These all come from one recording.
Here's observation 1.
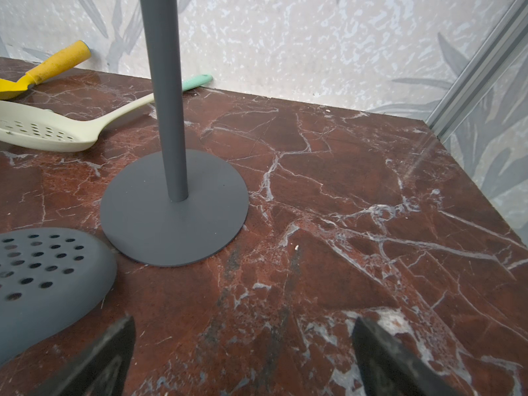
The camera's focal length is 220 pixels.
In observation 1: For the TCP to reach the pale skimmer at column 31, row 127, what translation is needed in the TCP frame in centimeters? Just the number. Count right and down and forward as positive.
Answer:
(-22.9, -4.6, 18.2)
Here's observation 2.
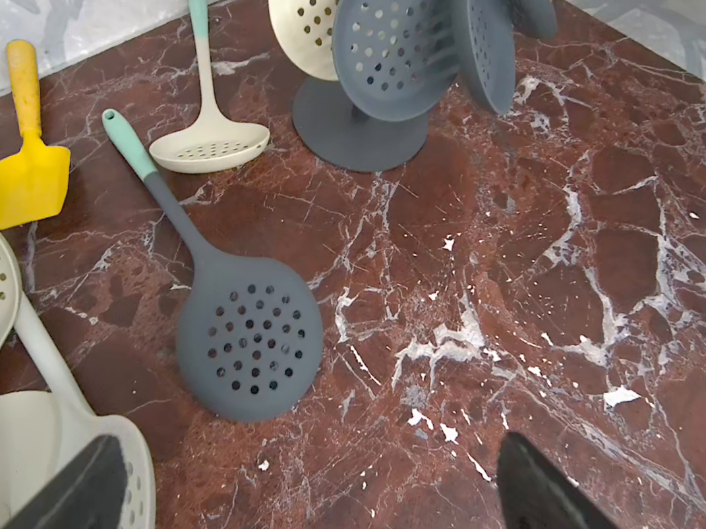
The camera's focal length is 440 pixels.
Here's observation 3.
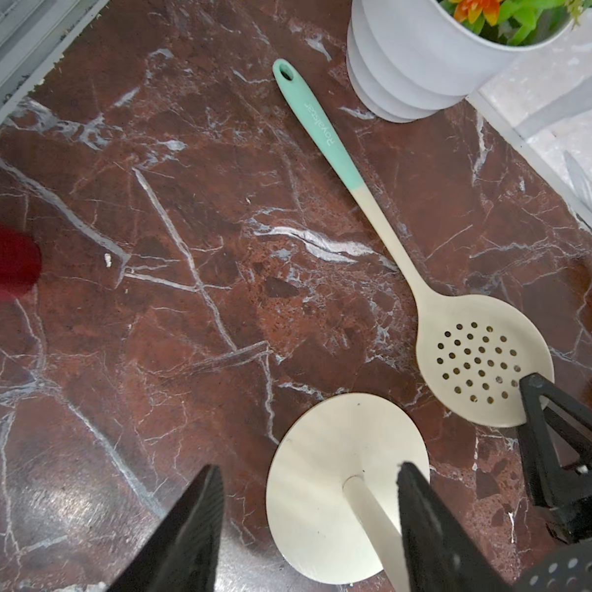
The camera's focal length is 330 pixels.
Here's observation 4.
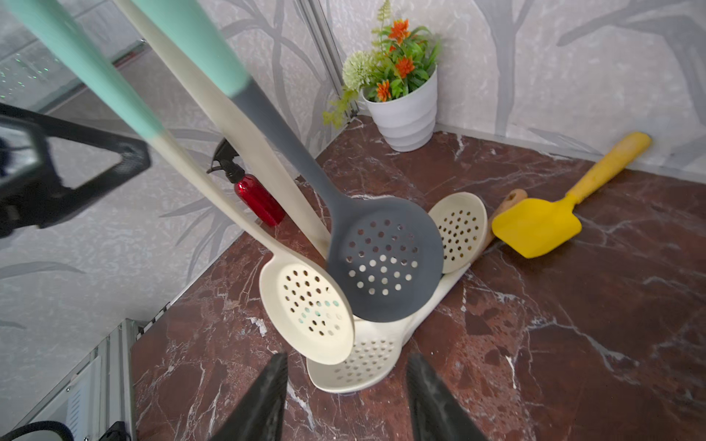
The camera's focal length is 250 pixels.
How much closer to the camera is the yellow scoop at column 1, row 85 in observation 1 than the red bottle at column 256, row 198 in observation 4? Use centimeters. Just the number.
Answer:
17.0
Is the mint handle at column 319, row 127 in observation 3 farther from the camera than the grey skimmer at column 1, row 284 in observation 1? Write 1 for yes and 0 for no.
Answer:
1
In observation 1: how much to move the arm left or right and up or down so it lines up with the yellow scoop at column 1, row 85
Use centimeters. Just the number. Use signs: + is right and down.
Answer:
(-33.8, -8.2)
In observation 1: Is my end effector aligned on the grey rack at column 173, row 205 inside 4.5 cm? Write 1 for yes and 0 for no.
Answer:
0
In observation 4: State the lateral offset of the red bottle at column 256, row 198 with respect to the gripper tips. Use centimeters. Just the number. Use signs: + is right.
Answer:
-17.4
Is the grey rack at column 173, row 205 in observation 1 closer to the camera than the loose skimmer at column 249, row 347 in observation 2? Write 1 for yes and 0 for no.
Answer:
1
